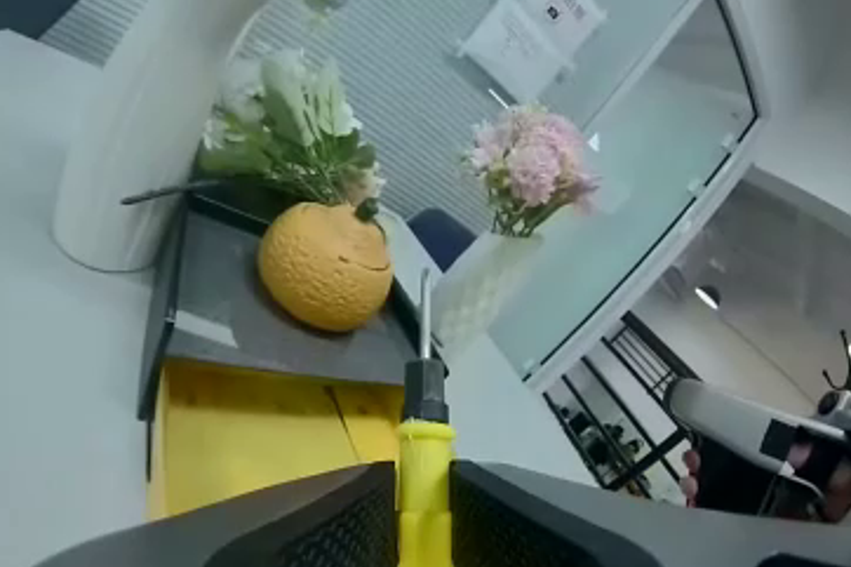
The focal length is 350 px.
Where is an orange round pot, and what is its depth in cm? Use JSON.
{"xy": [323, 269], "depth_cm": 21.2}
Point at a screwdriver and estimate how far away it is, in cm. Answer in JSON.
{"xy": [417, 502], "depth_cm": 10.2}
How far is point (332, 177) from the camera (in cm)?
36.1
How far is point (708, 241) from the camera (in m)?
3.58
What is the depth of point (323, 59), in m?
0.89
